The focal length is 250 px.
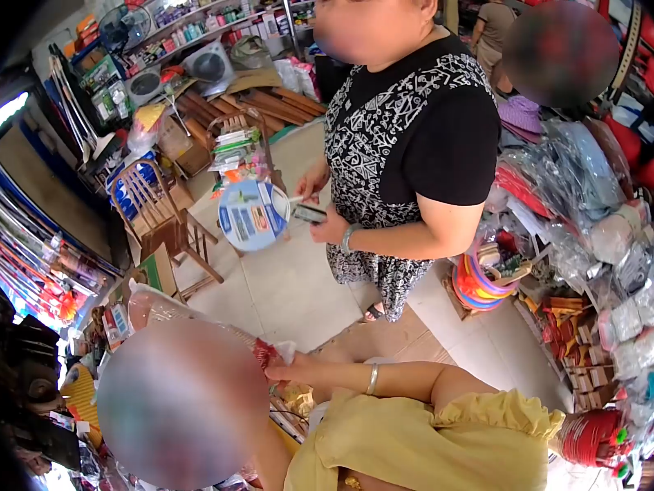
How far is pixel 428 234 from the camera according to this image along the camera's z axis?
0.434 meters

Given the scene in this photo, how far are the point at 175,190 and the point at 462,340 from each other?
2397mm

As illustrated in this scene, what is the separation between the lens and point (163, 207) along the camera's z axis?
1.456 metres

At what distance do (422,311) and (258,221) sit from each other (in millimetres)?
1078

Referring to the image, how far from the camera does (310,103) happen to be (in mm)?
2260

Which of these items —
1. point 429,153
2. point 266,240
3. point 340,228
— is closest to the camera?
point 429,153

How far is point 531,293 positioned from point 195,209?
8.300 ft

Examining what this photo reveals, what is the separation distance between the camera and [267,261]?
1673 millimetres

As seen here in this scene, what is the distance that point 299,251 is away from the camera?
5.313 ft

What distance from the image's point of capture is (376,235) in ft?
1.662

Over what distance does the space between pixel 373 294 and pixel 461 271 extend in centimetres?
51.7

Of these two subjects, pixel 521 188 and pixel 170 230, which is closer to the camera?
pixel 521 188

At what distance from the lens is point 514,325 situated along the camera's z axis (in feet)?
3.924

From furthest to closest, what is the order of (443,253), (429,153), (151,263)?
(151,263) → (443,253) → (429,153)

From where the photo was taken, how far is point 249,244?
2.053ft

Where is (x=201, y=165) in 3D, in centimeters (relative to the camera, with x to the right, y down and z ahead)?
(-124.4, -78.0, 215.9)

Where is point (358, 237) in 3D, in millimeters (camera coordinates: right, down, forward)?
(68, -17, 535)

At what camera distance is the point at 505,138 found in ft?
2.820

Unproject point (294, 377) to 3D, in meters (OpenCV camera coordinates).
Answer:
(-0.052, 0.203, 0.347)

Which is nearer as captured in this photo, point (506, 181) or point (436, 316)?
point (506, 181)

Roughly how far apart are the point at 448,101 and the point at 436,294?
1.296 m

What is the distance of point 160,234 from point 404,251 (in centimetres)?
152.3

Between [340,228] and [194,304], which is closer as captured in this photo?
[340,228]
